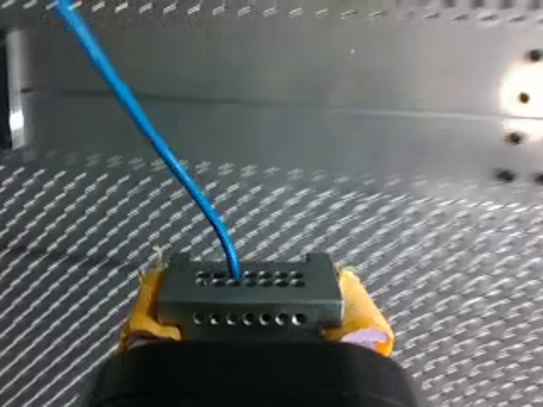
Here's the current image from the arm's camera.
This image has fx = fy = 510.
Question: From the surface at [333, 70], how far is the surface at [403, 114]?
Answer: 0.065 metres

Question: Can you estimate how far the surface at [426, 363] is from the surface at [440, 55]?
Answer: 0.269 metres

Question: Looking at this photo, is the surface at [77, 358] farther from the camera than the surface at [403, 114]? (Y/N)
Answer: Y

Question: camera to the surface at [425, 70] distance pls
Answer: 0.405 metres

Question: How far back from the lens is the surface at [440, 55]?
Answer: 0.402 metres

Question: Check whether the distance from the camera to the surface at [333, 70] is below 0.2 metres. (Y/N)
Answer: N

